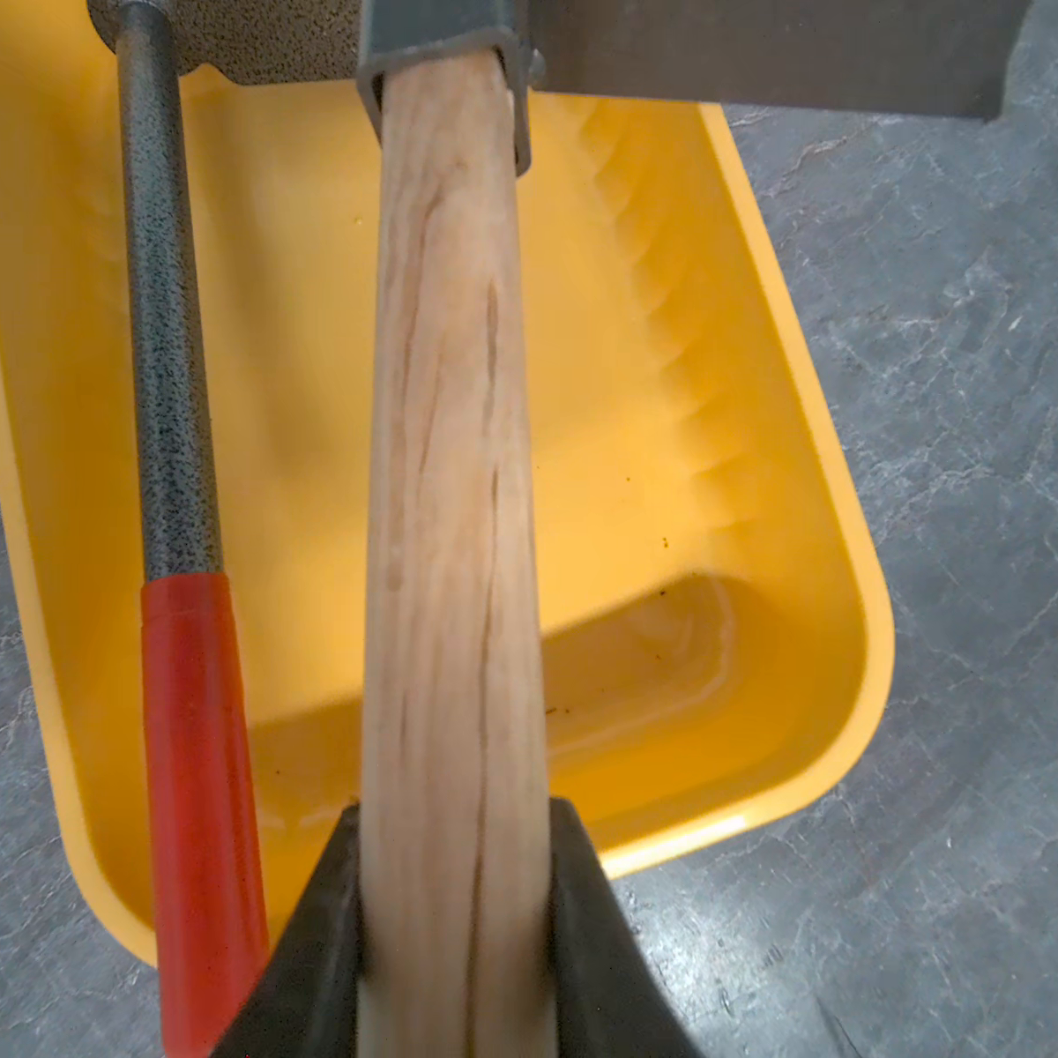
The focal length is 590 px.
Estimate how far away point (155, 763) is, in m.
0.159
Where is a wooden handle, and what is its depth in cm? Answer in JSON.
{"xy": [456, 857], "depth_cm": 7.2}
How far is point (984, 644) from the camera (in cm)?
24.3
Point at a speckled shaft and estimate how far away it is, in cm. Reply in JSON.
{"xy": [174, 420], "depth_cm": 18.8}
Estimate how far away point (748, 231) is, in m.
0.193
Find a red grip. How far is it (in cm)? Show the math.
Location: (209, 890)
Endpoints: (151, 818), (253, 812)
Apparent size = √((253 - 151)² + (818 - 812)²) = 102 px
True size ≈ 2.6 cm
Distance = focal length · true size / apparent size = 590 · 2.6 / 102 = 15.0 cm
